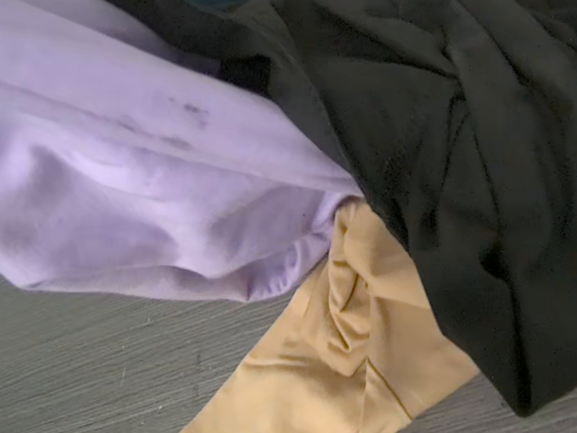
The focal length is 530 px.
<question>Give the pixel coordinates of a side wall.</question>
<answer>The camera can't see the side wall from here.</answer>
<question>Between the spot at (487, 9) and the spot at (41, 348), which is nearer the lens? Use a full sentence.</question>
<answer>Of the spot at (41, 348) and the spot at (487, 9), nearest the camera position is the spot at (487, 9).</answer>
<question>How much distance separates the camera from the tan cloth at (322, 416) (inches)? A rough figure will do. Use a full sentence.</question>
<answer>The camera is separated from the tan cloth at (322, 416) by 11 inches.</answer>
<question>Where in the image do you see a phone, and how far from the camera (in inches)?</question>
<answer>I don't see the phone anywhere in the frame.</answer>
<question>Give the pixel coordinates of a black cloth.</question>
<answer>(514, 129)</answer>
